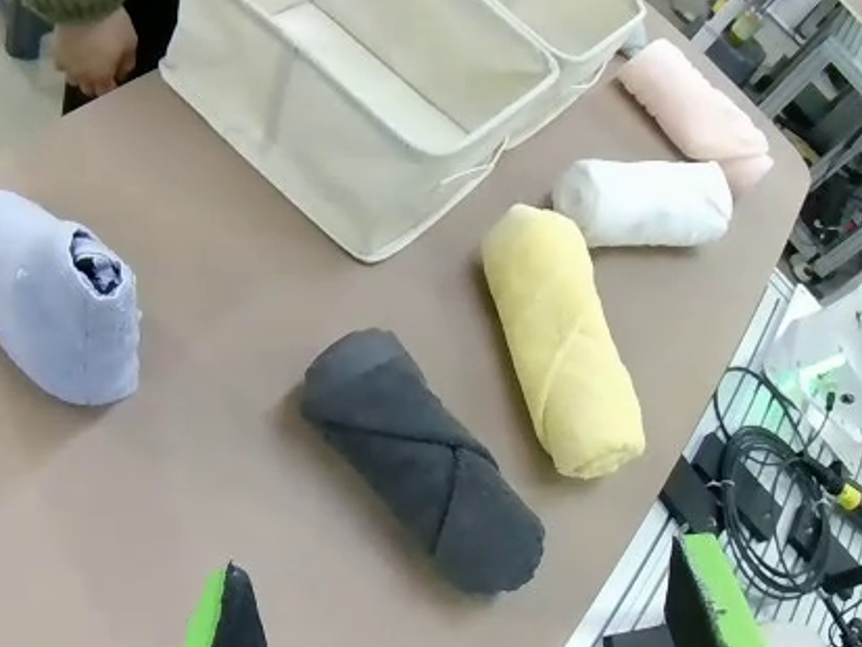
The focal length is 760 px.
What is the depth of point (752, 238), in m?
0.875
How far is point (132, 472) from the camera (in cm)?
49.0
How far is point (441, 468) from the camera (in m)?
0.494
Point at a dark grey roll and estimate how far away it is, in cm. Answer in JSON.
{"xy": [416, 453], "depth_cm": 49.3}
